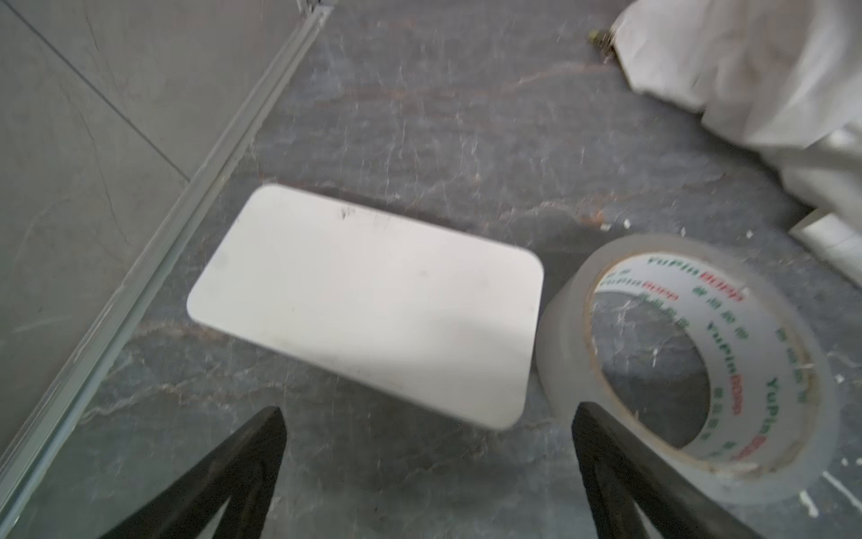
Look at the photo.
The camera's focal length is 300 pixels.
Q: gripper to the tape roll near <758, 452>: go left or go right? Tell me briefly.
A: Confirmed: right.
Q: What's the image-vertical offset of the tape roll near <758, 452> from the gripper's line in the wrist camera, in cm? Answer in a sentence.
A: It's 1.7 cm down.
